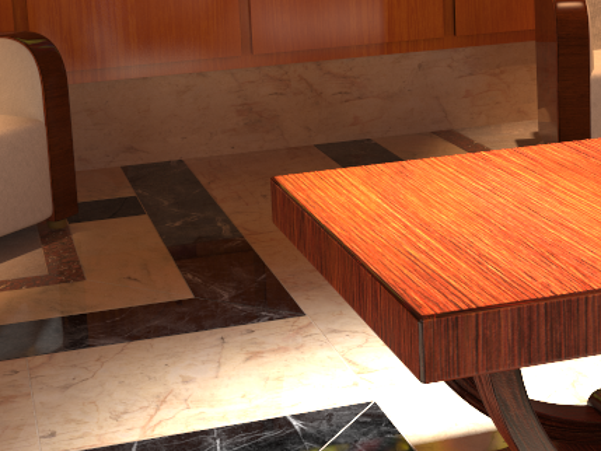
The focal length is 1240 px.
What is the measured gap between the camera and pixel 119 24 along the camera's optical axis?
171 inches

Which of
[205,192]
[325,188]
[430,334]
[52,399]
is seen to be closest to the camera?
[430,334]

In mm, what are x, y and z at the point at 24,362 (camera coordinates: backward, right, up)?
(-2827, -613, -299)

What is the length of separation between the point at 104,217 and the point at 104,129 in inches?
26.5

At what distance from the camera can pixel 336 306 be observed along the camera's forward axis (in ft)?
10.0

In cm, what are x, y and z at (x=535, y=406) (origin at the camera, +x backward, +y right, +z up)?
(-220, 41, -31)

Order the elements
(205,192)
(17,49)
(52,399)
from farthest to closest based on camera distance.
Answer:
1. (205,192)
2. (17,49)
3. (52,399)

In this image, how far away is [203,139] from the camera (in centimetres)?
458

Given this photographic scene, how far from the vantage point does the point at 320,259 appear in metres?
1.90

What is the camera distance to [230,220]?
380 centimetres

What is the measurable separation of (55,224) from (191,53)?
3.21 ft

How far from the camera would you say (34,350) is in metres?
2.89

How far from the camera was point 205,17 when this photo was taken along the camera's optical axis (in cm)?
442

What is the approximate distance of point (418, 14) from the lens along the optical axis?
4638 millimetres

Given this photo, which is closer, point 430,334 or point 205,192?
point 430,334

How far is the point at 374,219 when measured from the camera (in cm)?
188

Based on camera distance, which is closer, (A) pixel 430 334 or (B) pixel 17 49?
(A) pixel 430 334

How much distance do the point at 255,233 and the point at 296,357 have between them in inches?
36.9

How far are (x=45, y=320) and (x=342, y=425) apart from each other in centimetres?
95

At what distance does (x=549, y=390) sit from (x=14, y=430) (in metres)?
1.06

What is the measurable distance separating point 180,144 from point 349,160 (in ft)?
2.08

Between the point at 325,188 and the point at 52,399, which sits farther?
the point at 52,399

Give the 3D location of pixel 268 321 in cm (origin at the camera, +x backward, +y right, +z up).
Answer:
(-299, -8, -22)
